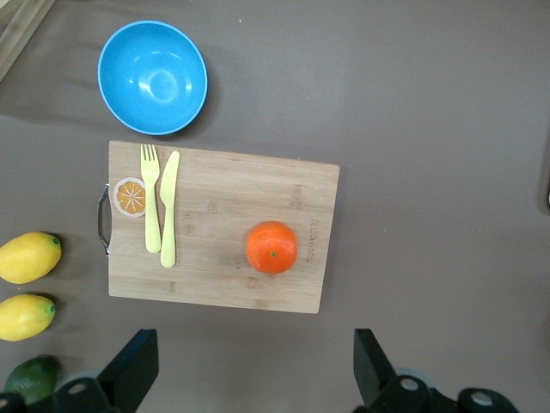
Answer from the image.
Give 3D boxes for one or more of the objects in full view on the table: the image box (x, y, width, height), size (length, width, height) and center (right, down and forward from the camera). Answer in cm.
blue bowl: [98, 21, 110, 114], [13.3, 12.9, 5.1], [-15.5, -16.4, 44.2] cm

